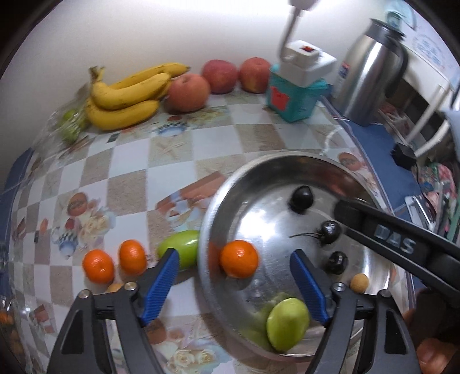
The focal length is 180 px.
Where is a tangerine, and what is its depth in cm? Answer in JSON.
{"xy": [239, 262], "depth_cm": 14.9}
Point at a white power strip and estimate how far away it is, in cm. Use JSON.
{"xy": [306, 69], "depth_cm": 16.5}
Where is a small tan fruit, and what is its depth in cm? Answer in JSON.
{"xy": [358, 282], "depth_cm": 15.0}
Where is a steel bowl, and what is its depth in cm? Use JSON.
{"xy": [287, 170], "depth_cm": 20.6}
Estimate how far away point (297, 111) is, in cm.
25.0
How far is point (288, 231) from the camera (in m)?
0.193
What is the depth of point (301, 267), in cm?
9.2
